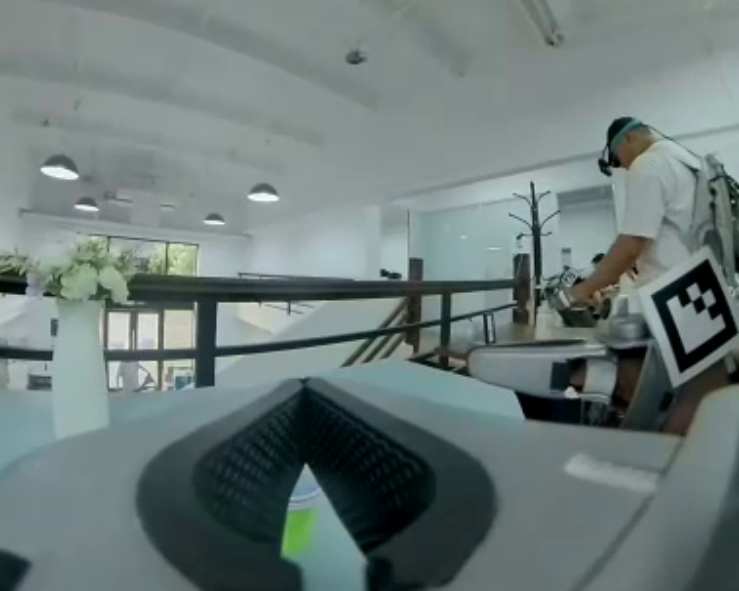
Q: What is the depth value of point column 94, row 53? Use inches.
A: Maybe 67 in.
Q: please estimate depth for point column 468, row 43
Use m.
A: Close to 2.56 m.
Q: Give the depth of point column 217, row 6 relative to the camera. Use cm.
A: Depth: 173 cm.
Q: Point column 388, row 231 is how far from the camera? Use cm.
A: Roughly 580 cm.
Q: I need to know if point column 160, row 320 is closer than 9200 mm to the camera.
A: yes
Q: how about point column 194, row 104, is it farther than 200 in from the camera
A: no
